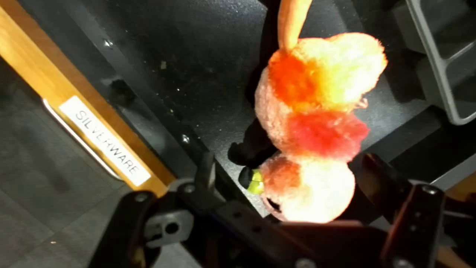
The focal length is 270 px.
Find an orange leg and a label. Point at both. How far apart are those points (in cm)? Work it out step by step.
Orange leg: pixel (293, 22), depth ≈ 19.9 cm
Label: pixel (105, 139), depth ≈ 17.9 cm
Difference in the image plane ≈ 15.3 cm
Depth difference = 19.9 - 17.9 = 2.0 cm
Total distance = √(difference in the image plane² + depth difference²) = √(15.3² + 2.0²) = 15.4 cm
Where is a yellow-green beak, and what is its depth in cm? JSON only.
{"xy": [256, 181], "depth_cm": 25.6}
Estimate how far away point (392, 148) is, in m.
0.311
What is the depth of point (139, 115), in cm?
20.0
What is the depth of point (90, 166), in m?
1.112
